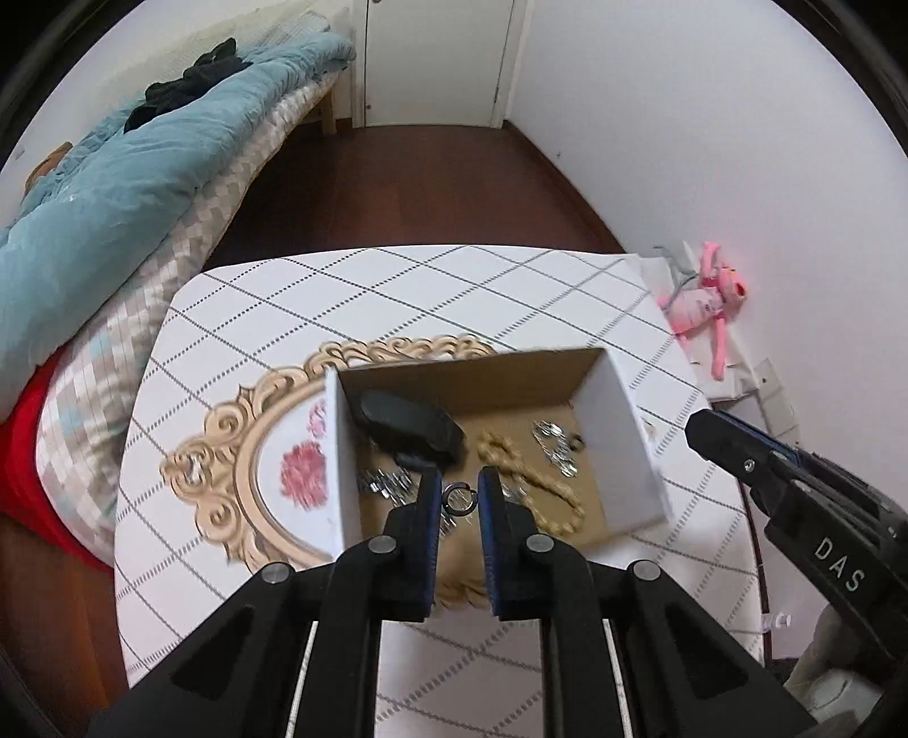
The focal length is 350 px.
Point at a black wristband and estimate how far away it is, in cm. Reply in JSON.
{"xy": [409, 426], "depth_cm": 19.6}
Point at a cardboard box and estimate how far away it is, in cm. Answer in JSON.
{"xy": [630, 432], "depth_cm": 19.9}
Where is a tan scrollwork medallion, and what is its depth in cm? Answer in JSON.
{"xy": [239, 455], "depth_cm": 22.3}
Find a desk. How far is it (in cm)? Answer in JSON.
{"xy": [398, 296], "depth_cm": 31.8}
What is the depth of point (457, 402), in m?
0.24
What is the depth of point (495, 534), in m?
0.08
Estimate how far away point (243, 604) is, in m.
0.05
